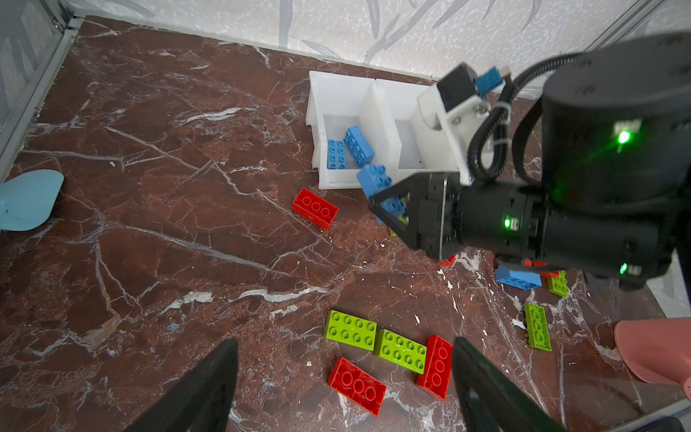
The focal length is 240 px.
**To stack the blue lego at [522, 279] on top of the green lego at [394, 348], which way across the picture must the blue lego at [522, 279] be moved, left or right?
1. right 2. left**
2

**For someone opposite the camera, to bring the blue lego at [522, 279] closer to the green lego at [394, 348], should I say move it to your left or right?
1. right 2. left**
1

